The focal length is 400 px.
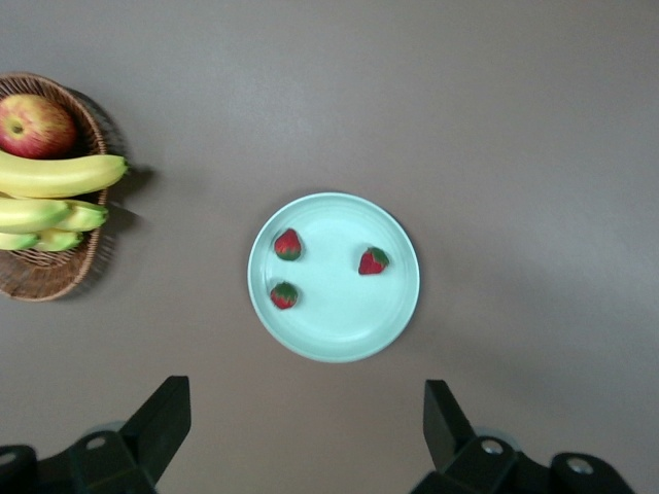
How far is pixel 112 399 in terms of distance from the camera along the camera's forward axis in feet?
1.826

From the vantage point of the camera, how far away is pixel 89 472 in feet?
0.298

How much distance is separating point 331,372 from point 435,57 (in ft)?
1.269

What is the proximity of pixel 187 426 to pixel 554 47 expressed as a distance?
47.5 centimetres

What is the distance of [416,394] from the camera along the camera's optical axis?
1.624ft

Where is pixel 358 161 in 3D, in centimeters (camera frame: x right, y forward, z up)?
(3.0, 45.6, 10.3)

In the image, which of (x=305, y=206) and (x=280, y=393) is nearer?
(x=305, y=206)

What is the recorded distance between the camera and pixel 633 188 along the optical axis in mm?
423

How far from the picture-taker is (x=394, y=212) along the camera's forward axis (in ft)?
1.511

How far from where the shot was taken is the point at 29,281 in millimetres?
519

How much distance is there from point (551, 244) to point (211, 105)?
1.380 feet

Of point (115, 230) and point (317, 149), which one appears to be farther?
point (115, 230)

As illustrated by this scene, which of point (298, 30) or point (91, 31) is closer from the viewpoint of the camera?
point (298, 30)

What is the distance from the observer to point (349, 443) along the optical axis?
1.701ft

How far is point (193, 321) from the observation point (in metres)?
0.519

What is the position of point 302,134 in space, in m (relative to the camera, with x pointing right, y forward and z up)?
(-0.035, 0.459, 0.135)

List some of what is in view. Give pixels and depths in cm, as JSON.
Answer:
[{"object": "brown wicker basket", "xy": [41, 273], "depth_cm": 52.2}, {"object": "red-yellow apple", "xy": [36, 124], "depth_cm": 42.6}]

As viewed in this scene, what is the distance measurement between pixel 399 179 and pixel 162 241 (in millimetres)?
304
